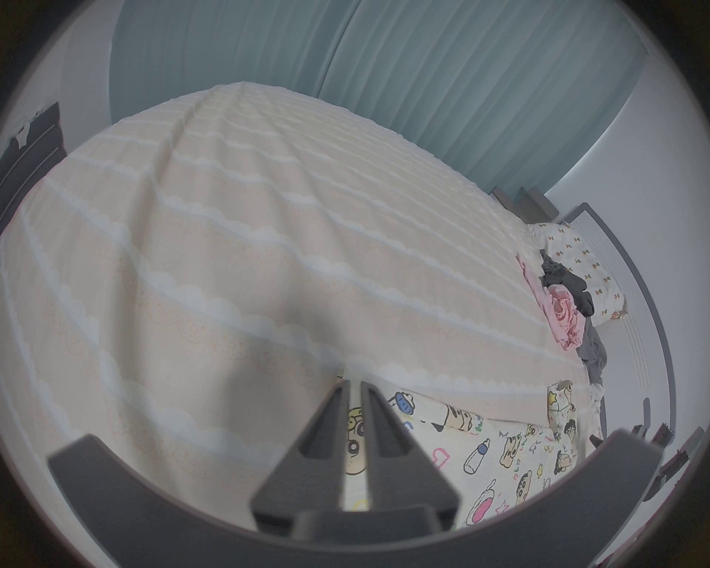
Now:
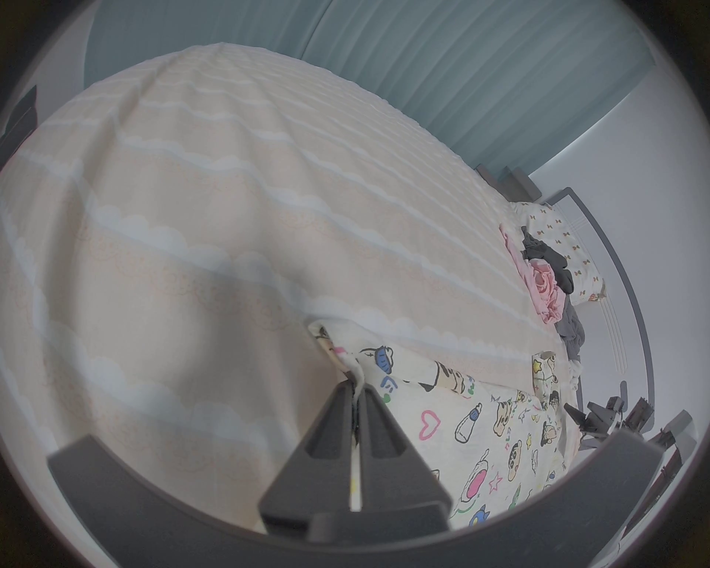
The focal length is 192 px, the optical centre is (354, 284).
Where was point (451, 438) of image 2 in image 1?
[459, 470]
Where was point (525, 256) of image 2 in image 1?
[543, 283]
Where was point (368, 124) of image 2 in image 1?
[385, 168]
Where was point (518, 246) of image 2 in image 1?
[537, 272]
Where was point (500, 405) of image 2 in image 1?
[509, 440]
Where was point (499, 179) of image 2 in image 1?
[515, 200]
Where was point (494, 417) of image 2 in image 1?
[501, 451]
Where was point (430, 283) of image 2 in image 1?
[445, 332]
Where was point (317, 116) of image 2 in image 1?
[339, 168]
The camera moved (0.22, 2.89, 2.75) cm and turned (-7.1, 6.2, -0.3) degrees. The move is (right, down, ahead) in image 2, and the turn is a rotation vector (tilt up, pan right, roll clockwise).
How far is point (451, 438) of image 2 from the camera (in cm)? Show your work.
Match in image 1: (459, 470)
Lens distortion: too large to triangulate
Estimated depth ≈ 11.0 cm
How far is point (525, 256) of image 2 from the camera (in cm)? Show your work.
Match in image 1: (543, 283)
Lens distortion: too large to triangulate
Estimated depth ≈ 49.8 cm
